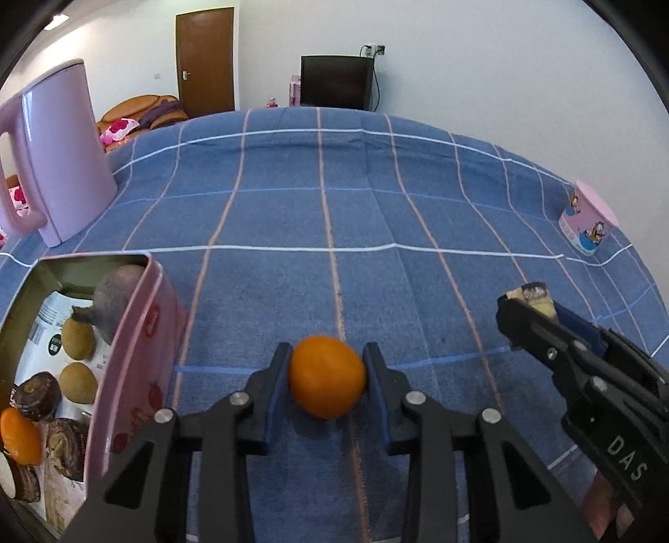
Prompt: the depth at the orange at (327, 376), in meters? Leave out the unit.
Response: 0.096

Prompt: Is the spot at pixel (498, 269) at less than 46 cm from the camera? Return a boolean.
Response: True

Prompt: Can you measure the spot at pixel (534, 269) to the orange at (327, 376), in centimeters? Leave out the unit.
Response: 23.3

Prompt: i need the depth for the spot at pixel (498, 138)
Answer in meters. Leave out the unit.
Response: 0.799

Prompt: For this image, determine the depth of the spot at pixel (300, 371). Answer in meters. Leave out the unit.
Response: 0.099

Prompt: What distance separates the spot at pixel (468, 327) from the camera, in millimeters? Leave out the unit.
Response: 147

